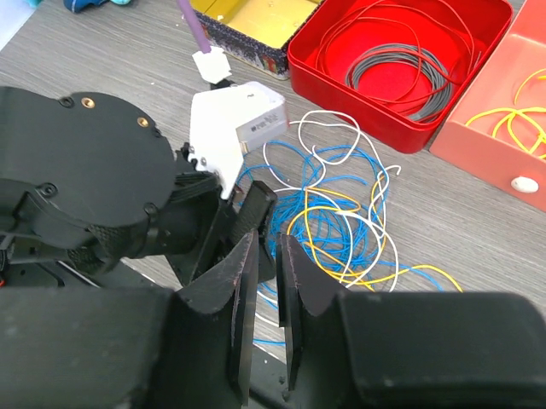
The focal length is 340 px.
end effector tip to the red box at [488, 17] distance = 40 centimeters.
